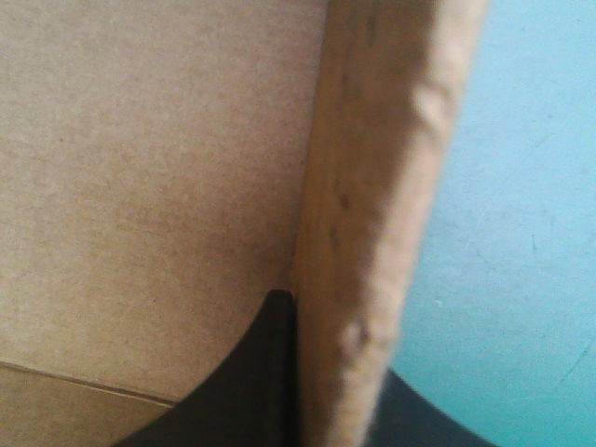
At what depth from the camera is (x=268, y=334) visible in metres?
0.093

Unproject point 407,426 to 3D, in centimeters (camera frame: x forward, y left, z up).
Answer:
(6.4, -1.5, -3.1)

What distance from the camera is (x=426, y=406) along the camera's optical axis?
0.232 ft

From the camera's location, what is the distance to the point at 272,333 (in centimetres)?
9.4

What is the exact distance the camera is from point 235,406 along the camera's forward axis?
0.069 m

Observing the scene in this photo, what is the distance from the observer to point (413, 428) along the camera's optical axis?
6.3 cm

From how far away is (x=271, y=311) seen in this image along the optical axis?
104mm

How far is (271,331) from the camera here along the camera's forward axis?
0.310 ft

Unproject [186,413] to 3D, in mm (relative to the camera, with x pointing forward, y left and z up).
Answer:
(67, 16, -30)

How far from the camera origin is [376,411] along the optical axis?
0.069m

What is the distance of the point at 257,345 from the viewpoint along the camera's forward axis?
8.9 cm
